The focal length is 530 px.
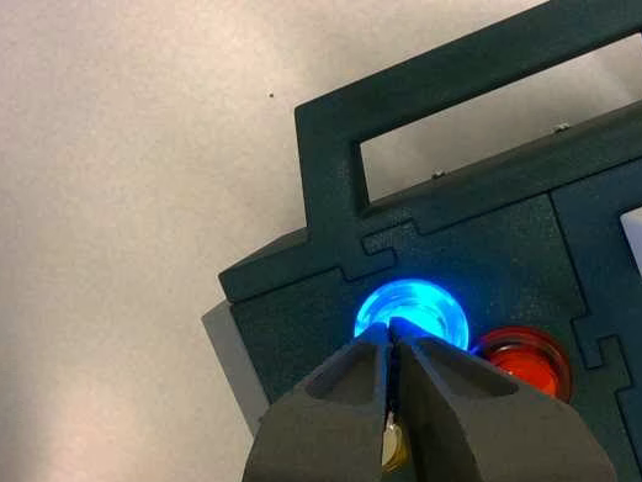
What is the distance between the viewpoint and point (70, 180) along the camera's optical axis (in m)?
0.261

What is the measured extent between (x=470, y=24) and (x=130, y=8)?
150 mm

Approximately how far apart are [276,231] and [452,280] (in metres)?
0.115

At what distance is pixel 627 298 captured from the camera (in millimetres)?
139

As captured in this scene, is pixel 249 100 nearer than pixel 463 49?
No

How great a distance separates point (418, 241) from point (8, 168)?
21.8 centimetres

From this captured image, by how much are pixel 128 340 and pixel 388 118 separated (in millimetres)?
191

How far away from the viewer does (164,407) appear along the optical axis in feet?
0.897

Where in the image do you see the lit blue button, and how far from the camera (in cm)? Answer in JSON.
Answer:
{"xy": [412, 311], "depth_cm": 14.3}

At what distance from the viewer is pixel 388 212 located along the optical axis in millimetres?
149

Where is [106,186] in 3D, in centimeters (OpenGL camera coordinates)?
(-10.1, 2.6, -25.8)

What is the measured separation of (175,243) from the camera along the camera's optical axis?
0.841 feet

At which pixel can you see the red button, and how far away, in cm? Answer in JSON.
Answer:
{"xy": [525, 361], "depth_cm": 14.1}

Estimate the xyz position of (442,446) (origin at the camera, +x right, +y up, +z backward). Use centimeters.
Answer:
(2.1, -3.5, -8.8)

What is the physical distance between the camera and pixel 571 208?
138mm

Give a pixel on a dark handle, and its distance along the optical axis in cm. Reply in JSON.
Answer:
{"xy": [530, 99], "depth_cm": 21.6}

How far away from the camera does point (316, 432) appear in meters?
0.076

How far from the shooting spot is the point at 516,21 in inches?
5.25

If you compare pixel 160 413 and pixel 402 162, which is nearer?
pixel 402 162

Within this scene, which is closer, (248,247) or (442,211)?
(442,211)
